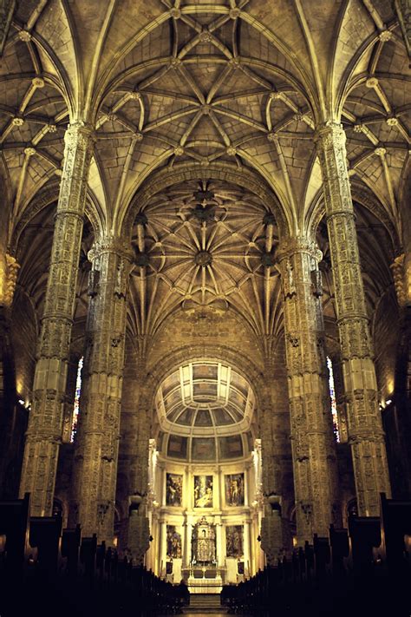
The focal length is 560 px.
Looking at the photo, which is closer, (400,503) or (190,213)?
(400,503)

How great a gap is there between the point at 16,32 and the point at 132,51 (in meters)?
4.23

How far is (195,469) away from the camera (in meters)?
49.1

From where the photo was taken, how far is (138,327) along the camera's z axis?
38812 mm

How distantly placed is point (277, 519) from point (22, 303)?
61.4 feet

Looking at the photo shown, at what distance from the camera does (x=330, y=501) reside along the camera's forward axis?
19.9 metres

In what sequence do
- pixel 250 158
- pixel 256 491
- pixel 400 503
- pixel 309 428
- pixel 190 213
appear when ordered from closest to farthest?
pixel 400 503 < pixel 309 428 < pixel 250 158 < pixel 190 213 < pixel 256 491

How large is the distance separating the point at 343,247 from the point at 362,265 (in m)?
17.4

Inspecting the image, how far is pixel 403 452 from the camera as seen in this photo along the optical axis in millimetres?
29078

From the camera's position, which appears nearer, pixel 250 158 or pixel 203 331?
pixel 250 158

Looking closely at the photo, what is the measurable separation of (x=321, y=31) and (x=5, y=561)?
18925 mm

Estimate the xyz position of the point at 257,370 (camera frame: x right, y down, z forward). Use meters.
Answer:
(3.59, 4.27, 38.19)

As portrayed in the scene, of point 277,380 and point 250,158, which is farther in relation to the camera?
point 277,380

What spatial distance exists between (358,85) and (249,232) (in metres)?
15.3

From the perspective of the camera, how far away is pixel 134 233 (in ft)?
115

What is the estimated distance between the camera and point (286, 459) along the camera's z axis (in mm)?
34500

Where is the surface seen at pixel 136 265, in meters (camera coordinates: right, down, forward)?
(-4.45, -2.80, 36.03)

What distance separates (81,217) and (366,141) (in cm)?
1361

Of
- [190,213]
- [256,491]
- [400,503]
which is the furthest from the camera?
[256,491]

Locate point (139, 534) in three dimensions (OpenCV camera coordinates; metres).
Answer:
(-3.47, 11.80, 29.20)

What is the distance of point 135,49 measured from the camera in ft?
67.1

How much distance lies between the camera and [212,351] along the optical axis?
39062mm

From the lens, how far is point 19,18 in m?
17.9
